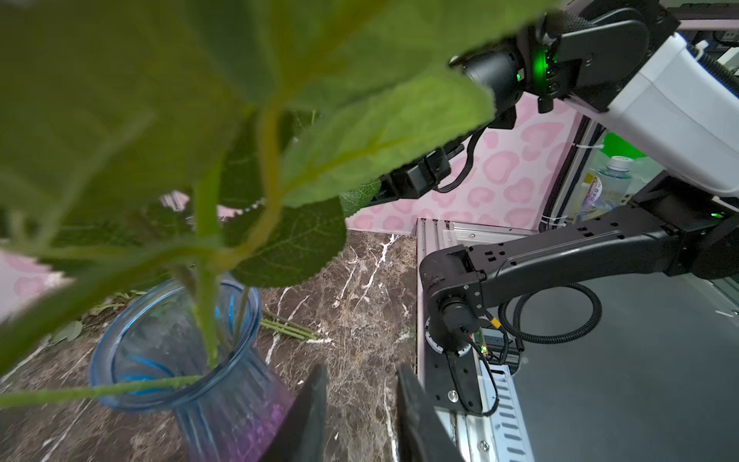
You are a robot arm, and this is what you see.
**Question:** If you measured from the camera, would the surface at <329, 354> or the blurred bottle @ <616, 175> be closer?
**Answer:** That's the surface at <329, 354>.

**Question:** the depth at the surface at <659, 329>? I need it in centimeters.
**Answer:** Depth: 41.8 centimeters.

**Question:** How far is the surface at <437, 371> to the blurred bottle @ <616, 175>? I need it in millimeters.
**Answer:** That's roughly 488 millimeters.

